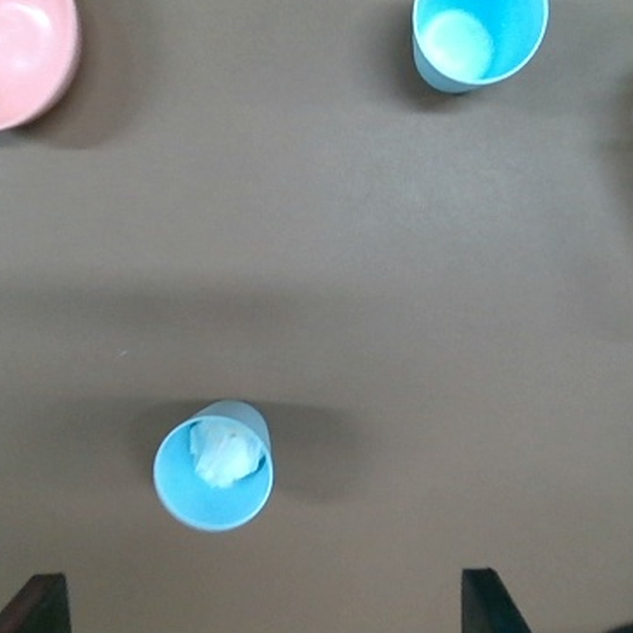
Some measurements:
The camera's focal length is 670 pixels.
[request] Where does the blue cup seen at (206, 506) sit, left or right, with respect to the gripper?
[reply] left
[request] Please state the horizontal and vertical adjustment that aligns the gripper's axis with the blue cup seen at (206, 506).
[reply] left: 0.058 meters and down: 0.090 meters
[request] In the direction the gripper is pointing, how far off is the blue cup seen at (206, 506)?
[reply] approximately 0.284 meters
